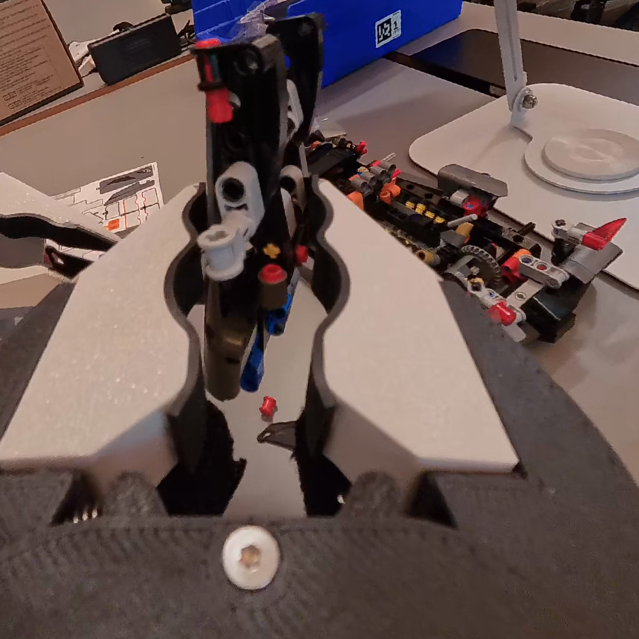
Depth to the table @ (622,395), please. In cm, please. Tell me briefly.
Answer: The camera depth at the table @ (622,395) is 25.2 centimetres.
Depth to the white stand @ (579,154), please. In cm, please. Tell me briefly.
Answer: The camera depth at the white stand @ (579,154) is 34.9 centimetres.
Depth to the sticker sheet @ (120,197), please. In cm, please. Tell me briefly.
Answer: The camera depth at the sticker sheet @ (120,197) is 42.1 centimetres.
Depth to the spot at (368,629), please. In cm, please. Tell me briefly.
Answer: The camera depth at the spot at (368,629) is 5.2 centimetres.
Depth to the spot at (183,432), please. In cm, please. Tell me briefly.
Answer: The camera depth at the spot at (183,432) is 7.4 centimetres.
